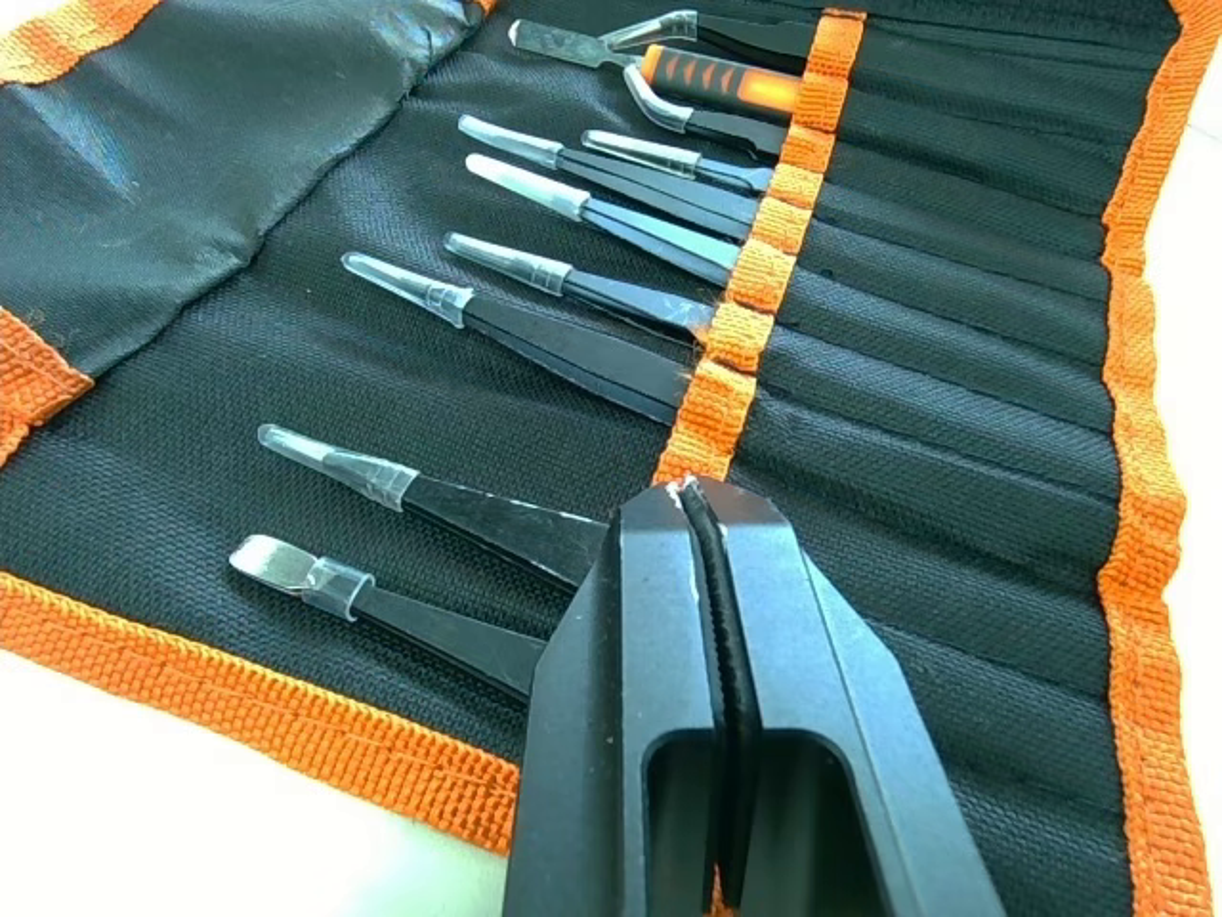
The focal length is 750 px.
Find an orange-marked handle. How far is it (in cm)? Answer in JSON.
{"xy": [680, 75], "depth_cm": 17.6}
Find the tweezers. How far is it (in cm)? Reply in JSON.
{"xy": [596, 362], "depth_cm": 12.9}
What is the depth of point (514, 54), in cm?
18.1
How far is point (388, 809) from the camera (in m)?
0.09
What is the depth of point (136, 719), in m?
0.10
